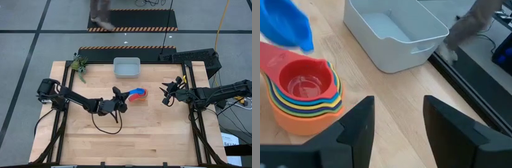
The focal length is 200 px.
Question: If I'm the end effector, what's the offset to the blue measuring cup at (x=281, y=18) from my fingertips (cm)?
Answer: left 10.3 cm; up 3.4 cm; forward 9.9 cm

